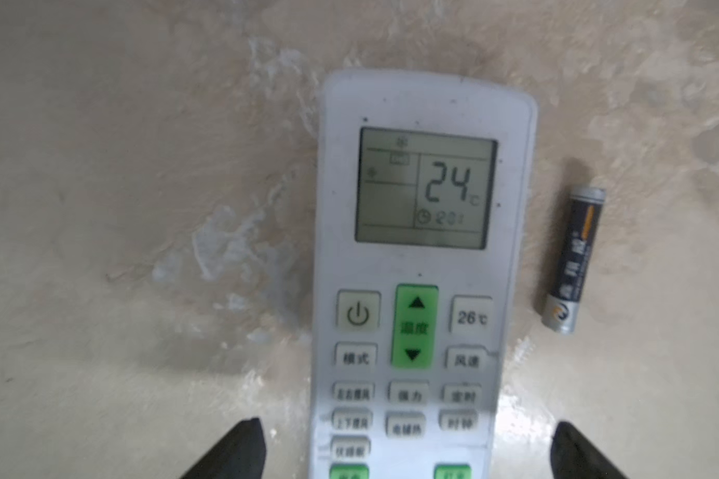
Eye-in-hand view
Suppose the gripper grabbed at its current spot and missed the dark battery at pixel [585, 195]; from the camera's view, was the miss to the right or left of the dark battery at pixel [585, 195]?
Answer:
Left
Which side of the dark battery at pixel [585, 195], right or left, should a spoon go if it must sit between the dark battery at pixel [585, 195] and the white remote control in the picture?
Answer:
Left
